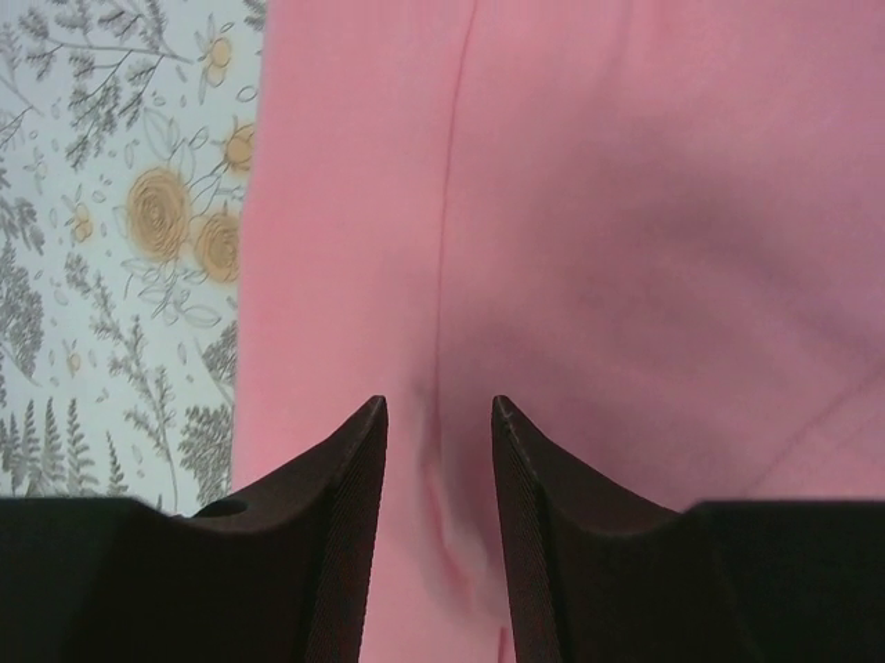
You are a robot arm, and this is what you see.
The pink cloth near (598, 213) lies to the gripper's right.
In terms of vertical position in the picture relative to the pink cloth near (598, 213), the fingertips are further down.
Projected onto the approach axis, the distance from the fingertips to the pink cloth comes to 42 mm.
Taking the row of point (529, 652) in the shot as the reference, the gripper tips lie above it.
